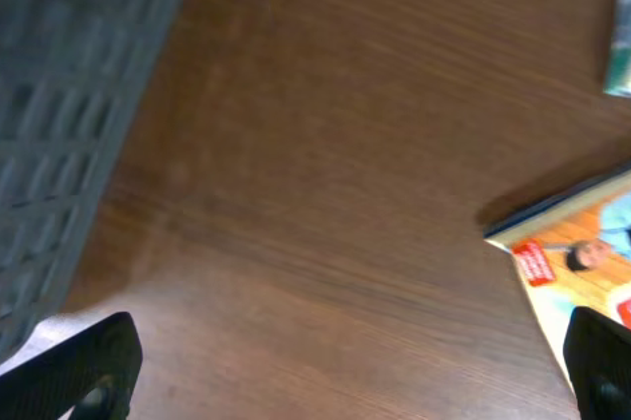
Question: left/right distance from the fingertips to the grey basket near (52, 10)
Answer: Roughly 4.9 inches left.

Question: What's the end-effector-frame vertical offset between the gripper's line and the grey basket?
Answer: The grey basket is 2.2 inches up.

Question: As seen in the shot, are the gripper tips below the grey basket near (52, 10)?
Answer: Yes.

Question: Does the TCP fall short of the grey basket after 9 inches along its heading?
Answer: no

